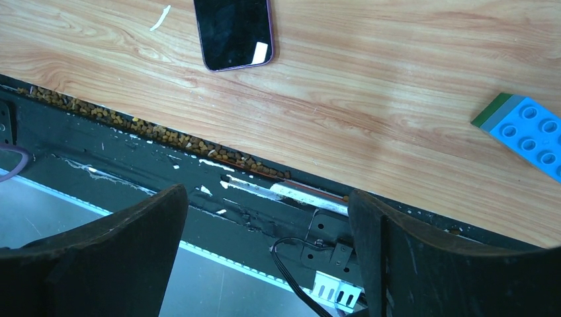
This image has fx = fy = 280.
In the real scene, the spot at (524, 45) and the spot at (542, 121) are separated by six centimetres, point to point.
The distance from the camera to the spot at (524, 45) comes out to twenty-one centimetres.
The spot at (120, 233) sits nine centimetres from the camera.
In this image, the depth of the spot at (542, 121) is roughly nineteen centimetres.
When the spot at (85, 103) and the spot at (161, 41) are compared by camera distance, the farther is the spot at (85, 103).
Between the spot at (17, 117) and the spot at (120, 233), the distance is forty-two centimetres.
